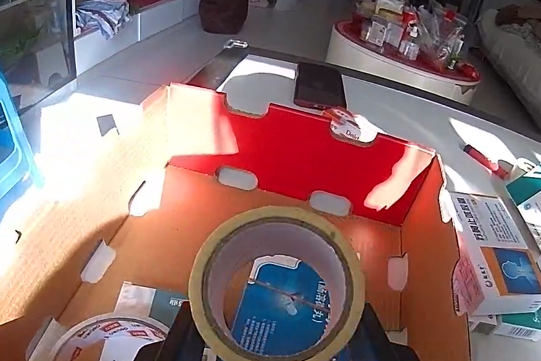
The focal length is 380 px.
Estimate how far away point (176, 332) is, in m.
0.090
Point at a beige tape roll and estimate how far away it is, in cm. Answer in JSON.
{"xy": [213, 281], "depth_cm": 10.1}
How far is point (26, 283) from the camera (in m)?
0.182
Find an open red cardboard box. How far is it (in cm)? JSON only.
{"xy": [318, 158], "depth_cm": 31.6}
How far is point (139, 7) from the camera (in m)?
1.791
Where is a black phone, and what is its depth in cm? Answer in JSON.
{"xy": [318, 84], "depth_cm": 55.2}
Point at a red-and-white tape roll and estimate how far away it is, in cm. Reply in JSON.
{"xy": [84, 355], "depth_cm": 18.9}
